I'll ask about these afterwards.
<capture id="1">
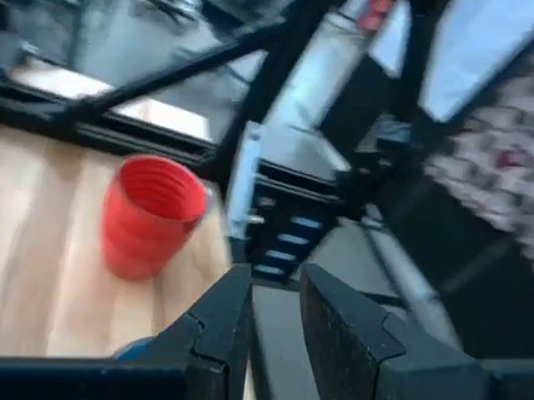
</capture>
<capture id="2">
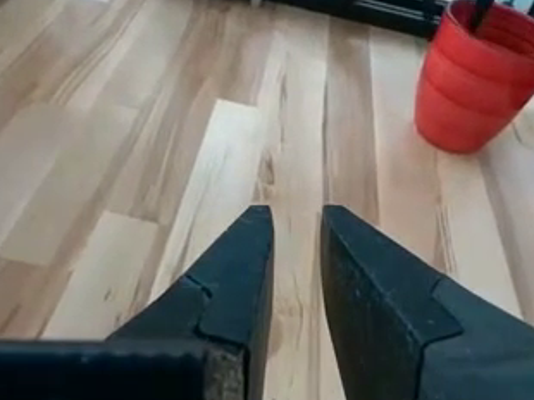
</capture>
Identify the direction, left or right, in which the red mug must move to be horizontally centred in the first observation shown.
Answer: right
